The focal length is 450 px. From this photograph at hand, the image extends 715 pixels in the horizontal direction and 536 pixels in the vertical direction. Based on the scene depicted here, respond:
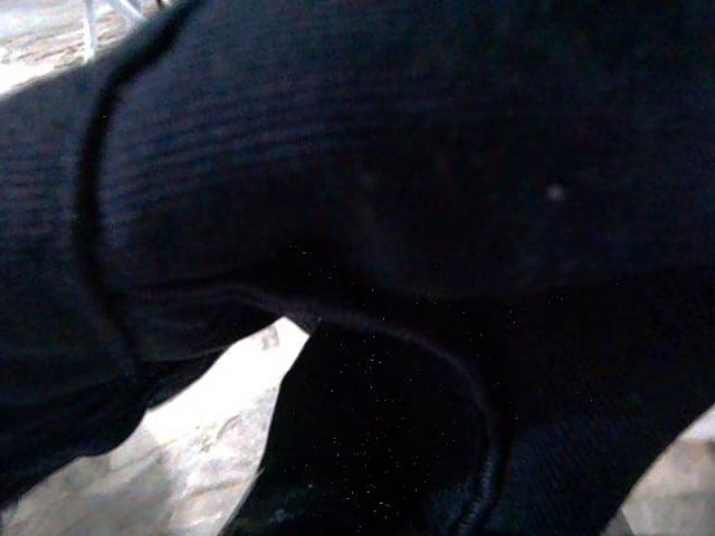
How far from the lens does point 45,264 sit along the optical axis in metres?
0.051

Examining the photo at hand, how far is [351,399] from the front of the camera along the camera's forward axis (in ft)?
0.228

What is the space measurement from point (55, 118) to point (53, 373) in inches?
1.28

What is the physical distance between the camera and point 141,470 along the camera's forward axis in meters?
0.720

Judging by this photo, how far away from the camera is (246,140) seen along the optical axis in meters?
0.050

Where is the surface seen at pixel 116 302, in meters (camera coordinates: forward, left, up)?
(0.054, 0.029, -0.005)

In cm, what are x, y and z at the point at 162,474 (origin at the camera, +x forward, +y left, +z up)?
(71.8, 31.0, -33.5)

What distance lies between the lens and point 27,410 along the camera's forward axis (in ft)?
0.212

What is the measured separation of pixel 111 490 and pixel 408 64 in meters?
0.854

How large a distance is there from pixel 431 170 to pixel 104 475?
0.856m

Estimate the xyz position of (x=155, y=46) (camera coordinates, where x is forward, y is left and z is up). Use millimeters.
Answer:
(52, 23, 25)

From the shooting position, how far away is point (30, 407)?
6.4 cm

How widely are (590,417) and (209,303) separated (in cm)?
4.7

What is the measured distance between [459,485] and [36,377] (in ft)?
0.185

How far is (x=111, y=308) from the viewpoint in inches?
2.14

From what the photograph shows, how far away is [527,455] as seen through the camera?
5.4 centimetres

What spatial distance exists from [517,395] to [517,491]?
0.036 feet

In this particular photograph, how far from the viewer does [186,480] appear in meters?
0.712
